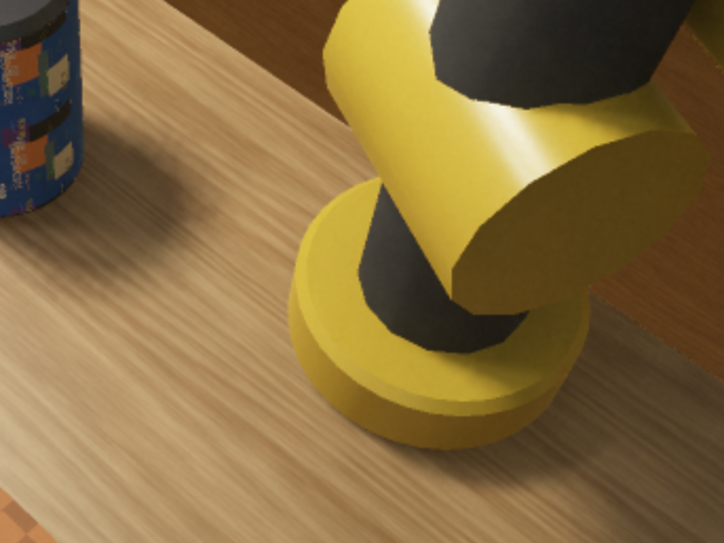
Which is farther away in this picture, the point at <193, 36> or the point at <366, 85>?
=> point at <193, 36>
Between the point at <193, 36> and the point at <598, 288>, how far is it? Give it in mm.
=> 843
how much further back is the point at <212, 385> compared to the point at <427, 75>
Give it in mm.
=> 103
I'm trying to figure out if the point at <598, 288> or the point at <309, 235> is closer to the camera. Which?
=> point at <309, 235>
